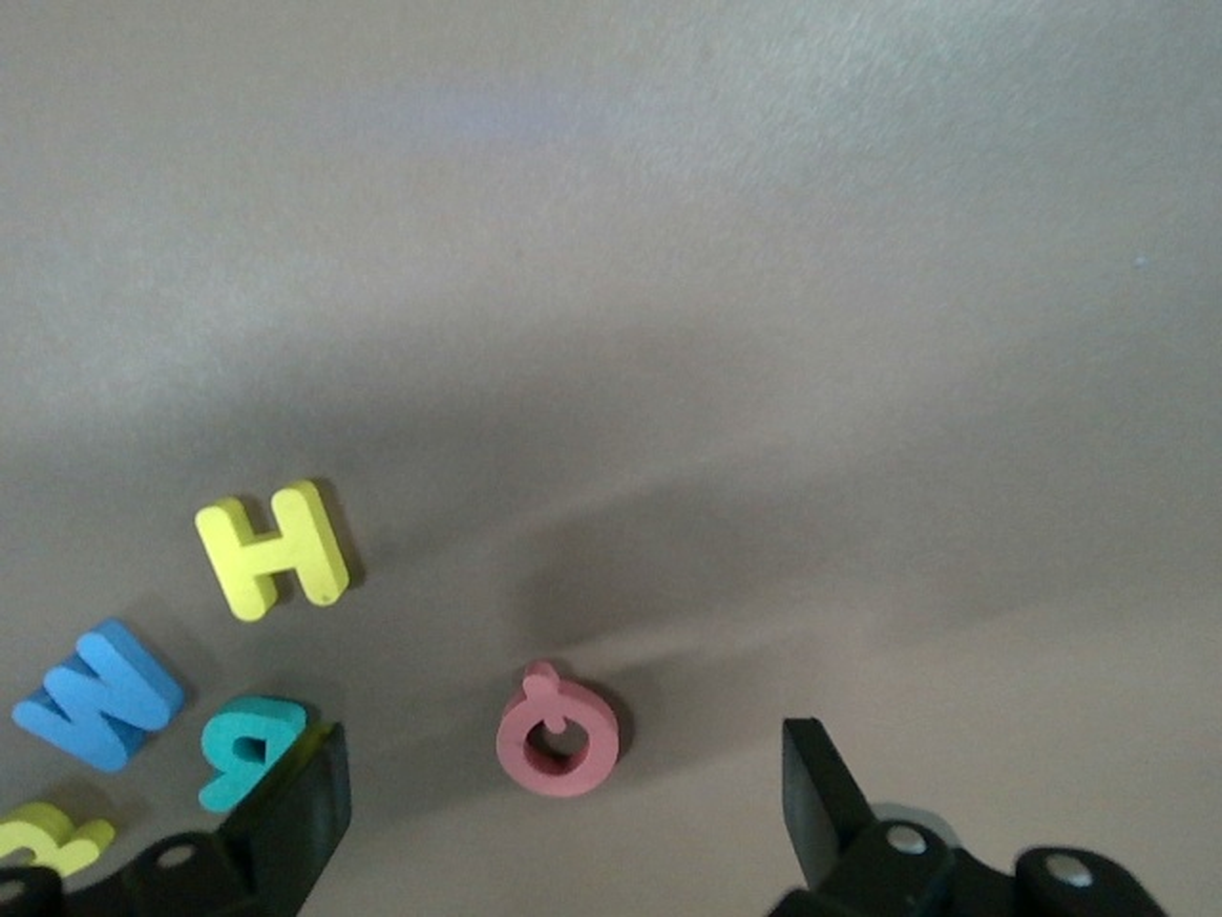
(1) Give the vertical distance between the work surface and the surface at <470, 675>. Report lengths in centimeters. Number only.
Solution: 0.0
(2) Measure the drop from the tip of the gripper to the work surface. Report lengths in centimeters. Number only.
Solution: 3.5
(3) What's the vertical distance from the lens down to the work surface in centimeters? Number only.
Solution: 17.6
